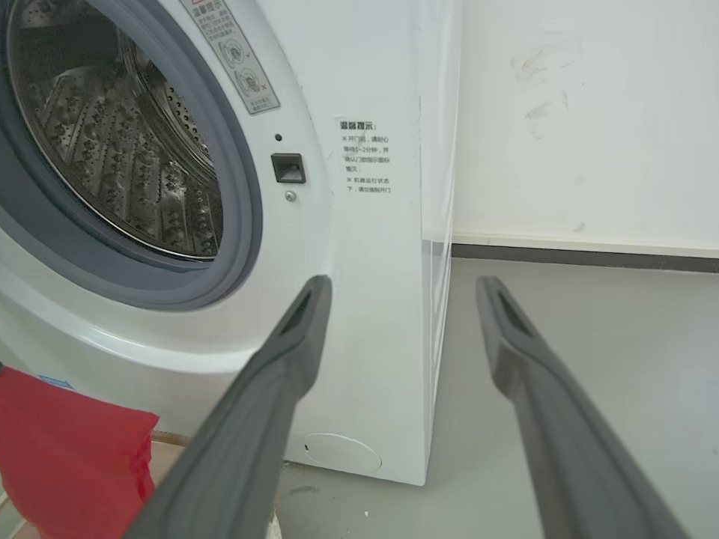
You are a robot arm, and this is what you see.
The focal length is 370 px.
Prompt: From the camera, how far is the point at (19, 493)? A rough figure will do. Don't use digits.
Response: Three hundred twenty millimetres

Prompt: Estimate how far from the lens the point at (604, 437) is. A rough figure will do. Don't use digits.
Response: Sixty-one millimetres

Prompt: I'm wondering how far the point at (405, 376) is from the point at (657, 305). A rough figure will do. Don't use digits.
Response: Seven hundred thirty-three millimetres

Prompt: Where along the depth axis is the point at (405, 376), counting from the camera? A rough figure will do. Don't use digits.
Response: Three hundred sixty-eight millimetres

